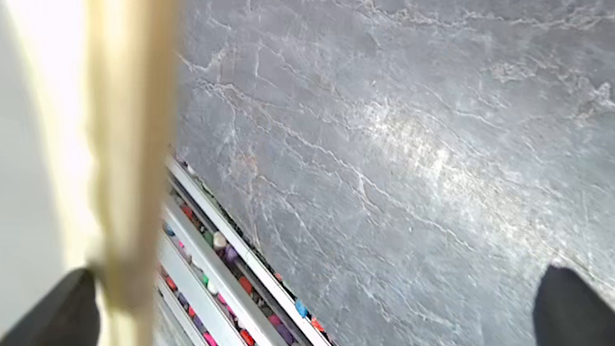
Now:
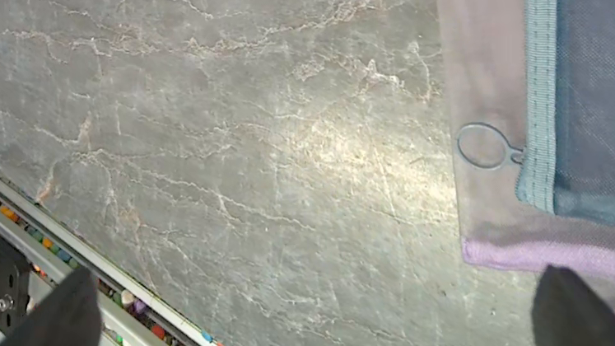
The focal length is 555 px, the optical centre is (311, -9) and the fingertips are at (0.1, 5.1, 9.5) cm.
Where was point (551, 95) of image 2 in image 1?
out of view
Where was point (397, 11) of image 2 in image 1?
out of view
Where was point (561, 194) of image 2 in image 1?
out of view
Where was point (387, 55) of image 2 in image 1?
out of view
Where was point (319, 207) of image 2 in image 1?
[486, 227]
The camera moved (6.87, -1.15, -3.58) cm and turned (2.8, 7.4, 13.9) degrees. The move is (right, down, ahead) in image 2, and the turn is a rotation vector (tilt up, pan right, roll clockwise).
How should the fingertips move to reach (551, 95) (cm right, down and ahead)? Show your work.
In image 1: out of view, so can't triangulate
Depth by eye ≈ 23.0 cm
Right of the camera ≈ 9.9 cm
Down from the camera ≈ 4.0 cm
Offset = (right, down, depth) - fingertips = (9.9, 4.0, 23.0) - (0.1, 5.1, 9.5) = (9.8, -1.1, 13.5) cm
Between the fingers? no
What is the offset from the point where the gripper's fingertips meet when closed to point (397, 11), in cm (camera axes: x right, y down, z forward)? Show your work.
In image 1: out of view, so can't triangulate
Depth by eye ≈ 27.0 cm
Right of the camera = (x - centre x) · depth / focal length = (397 - 311) · 27.0 / 555 = 4.2 cm
Down from the camera = (y - centre y) · depth / focal length = (11 - (-9)) · 27.0 / 555 = 1.0 cm
Offset = (right, down, depth) - fingertips = (4.2, 1.0, 27.0) - (0.1, 5.1, 9.5) = (4.1, -4.1, 17.5) cm
Between the fingers? no
